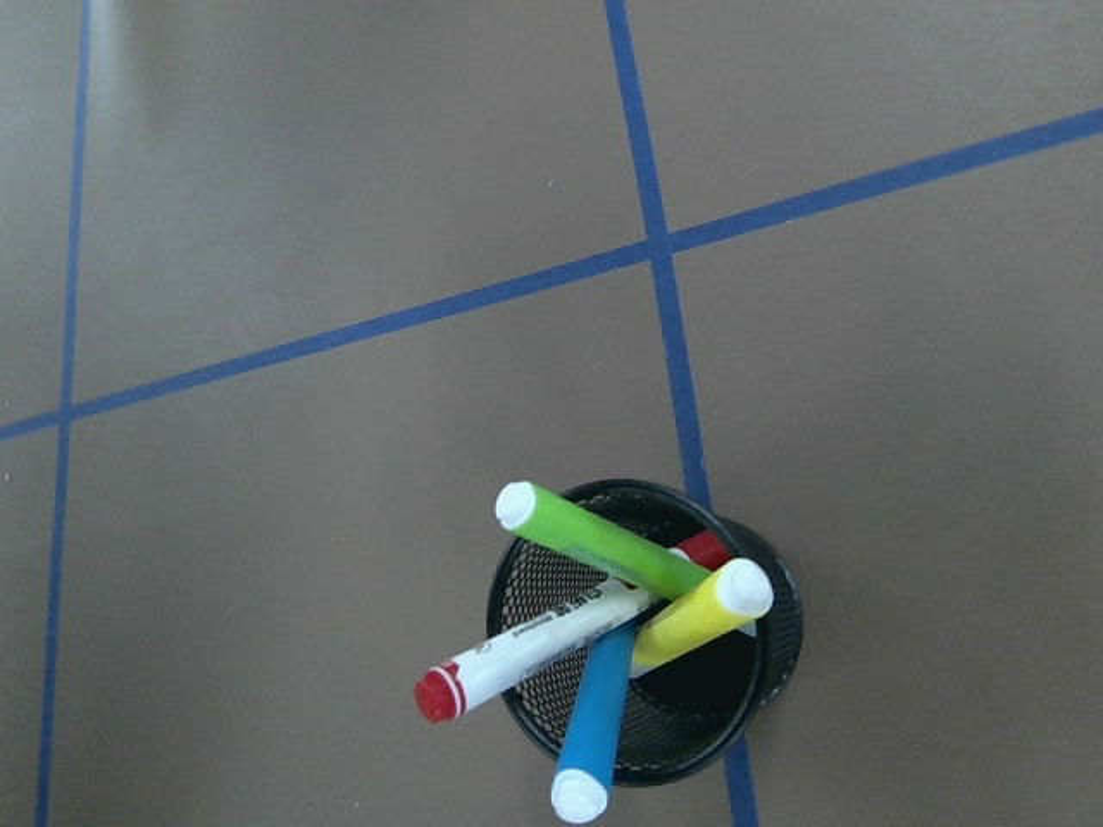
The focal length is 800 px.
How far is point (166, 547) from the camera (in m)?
0.454
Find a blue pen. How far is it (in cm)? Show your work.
Position in the image: (583, 771)
Edge pixels: (573, 715), (620, 726)
Apparent size = √((620 - 573)² + (726 - 715)²) = 48 px
Real size ≈ 1.4 cm
Depth = focal length × real size / apparent size = 800 × 1.4 / 48 = 23.3 cm
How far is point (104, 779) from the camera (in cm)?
44.0
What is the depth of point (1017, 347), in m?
0.297
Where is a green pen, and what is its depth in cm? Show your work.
Position in the image: (529, 512)
Edge pixels: (590, 564), (610, 522)
Apparent size = √((610 - 590)² + (564 - 522)²) = 47 px
Real size ≈ 1.5 cm
Depth = focal length × real size / apparent size = 800 × 1.5 / 47 = 25.5 cm
